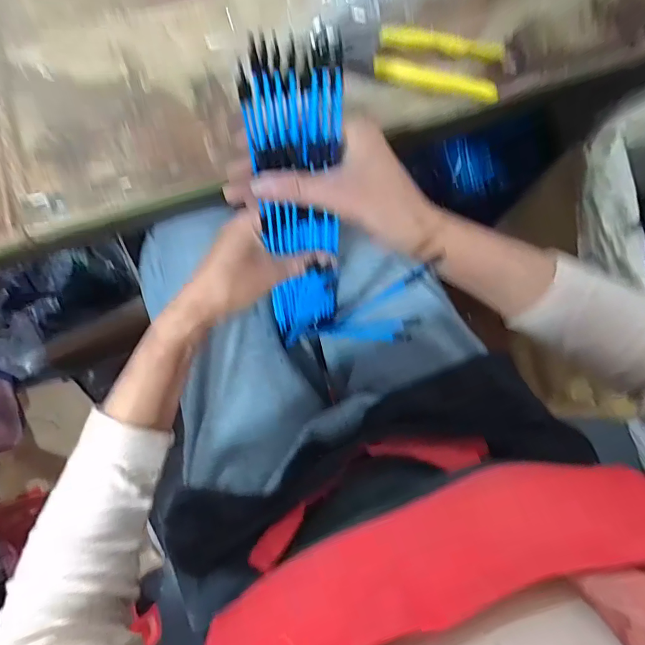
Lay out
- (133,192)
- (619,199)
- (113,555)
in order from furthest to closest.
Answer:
(619,199), (133,192), (113,555)

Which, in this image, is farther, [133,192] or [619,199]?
[619,199]

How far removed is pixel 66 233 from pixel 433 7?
0.386 m

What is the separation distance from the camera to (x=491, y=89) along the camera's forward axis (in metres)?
0.371

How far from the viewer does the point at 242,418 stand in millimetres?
420

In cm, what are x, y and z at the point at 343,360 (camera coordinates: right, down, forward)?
(2.3, 4.2, 48.0)

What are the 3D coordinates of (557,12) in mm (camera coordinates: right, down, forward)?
(212, -280, 393)

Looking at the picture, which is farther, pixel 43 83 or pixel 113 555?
pixel 43 83

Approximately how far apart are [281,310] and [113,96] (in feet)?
0.793

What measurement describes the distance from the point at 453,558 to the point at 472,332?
0.297 m

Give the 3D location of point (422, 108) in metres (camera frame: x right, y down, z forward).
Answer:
(0.088, -0.188, 0.383)

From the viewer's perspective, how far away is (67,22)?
1.278 feet

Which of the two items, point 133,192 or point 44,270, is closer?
point 133,192

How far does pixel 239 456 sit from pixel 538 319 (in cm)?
29.0

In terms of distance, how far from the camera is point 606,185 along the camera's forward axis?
0.411m

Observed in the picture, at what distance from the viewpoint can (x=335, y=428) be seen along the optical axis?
0.443 meters

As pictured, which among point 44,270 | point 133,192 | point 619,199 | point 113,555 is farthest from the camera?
point 44,270

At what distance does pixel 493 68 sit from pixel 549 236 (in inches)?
8.92

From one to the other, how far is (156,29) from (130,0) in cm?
4.0

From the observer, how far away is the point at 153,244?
18.48 inches

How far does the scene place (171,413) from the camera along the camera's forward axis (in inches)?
13.10

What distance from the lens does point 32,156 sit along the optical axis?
36.9 cm

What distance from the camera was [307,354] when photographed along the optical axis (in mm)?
495
